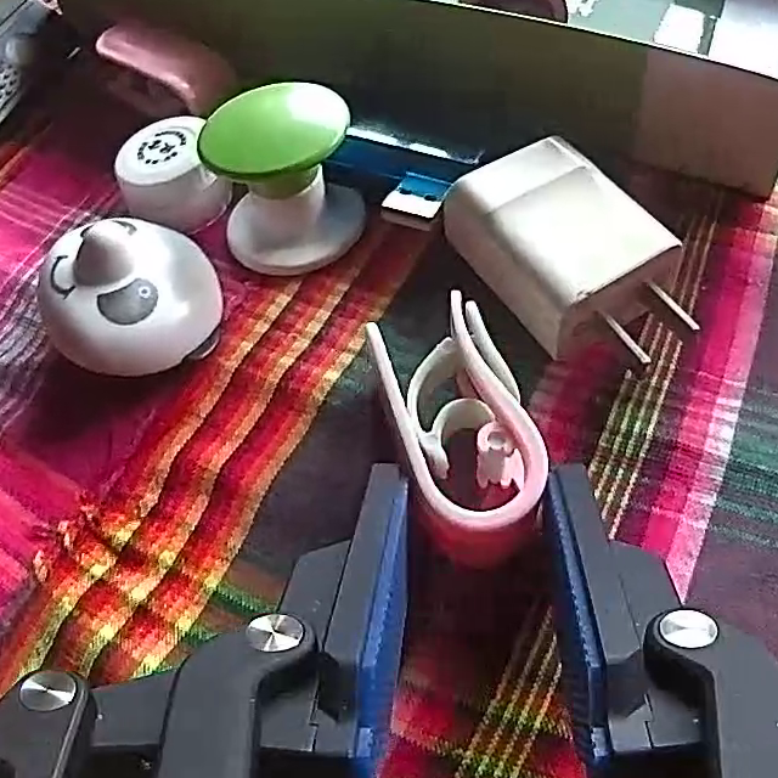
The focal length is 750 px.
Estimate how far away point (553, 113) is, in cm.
18.3
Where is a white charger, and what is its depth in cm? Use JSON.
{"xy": [579, 260], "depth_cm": 14.0}
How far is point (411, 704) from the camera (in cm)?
10.7
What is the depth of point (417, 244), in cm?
17.0
